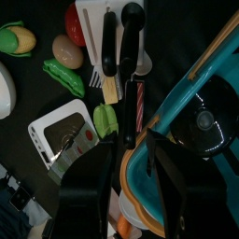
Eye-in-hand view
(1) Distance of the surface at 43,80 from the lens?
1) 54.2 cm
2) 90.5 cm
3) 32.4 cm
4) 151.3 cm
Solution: 3) 32.4 cm
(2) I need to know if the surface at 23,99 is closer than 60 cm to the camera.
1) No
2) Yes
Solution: 2) Yes
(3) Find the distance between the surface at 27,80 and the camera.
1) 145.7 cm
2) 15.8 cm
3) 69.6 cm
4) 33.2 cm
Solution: 4) 33.2 cm
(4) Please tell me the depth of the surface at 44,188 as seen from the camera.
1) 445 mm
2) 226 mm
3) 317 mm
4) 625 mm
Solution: 1) 445 mm
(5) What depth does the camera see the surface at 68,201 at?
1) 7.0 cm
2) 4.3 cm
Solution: 1) 7.0 cm
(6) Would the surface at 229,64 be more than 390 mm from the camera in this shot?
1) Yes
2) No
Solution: 2) No
